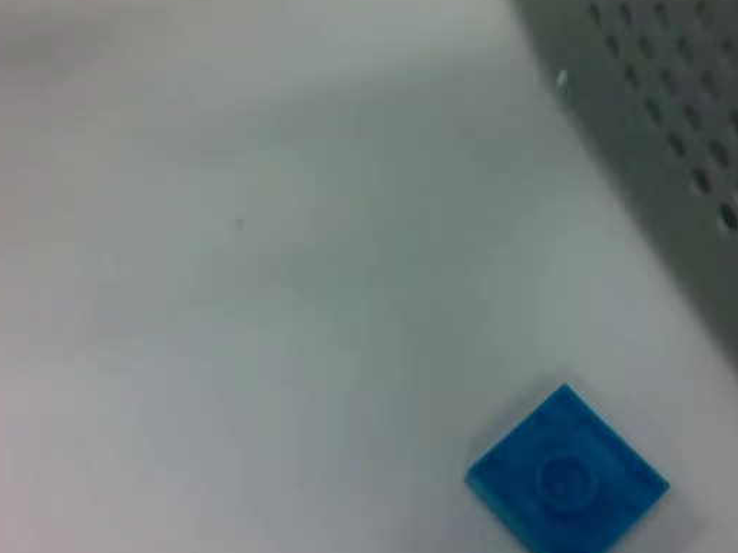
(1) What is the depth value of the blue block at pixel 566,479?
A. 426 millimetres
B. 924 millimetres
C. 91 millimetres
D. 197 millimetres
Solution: D
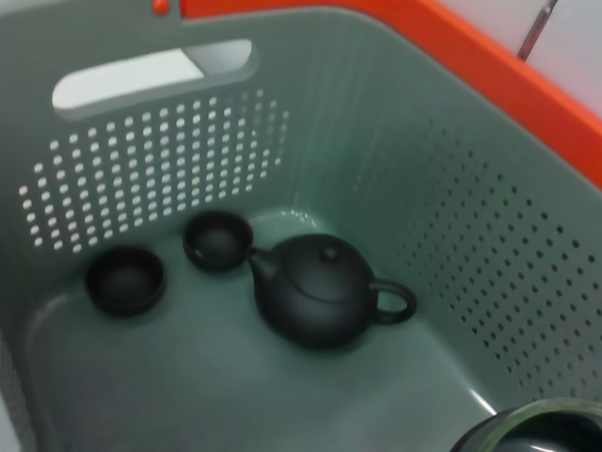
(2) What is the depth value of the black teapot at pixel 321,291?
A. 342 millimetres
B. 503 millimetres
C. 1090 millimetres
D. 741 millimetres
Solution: A
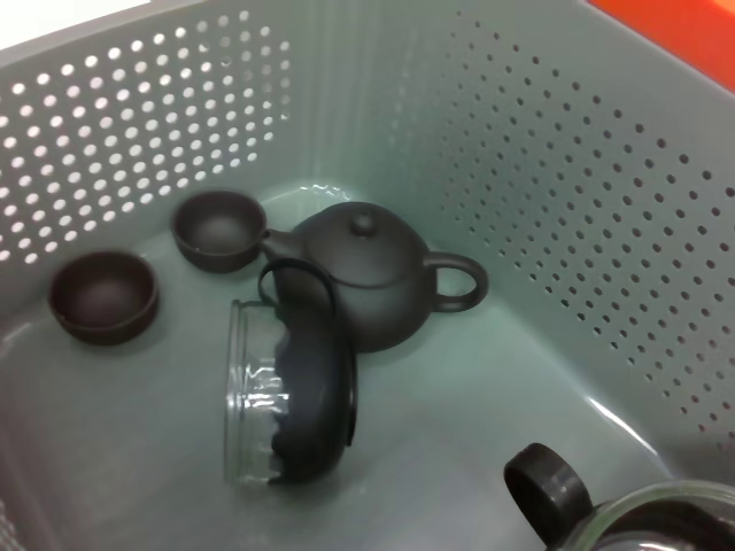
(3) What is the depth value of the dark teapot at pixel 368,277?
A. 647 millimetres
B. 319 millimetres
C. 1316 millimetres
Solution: B
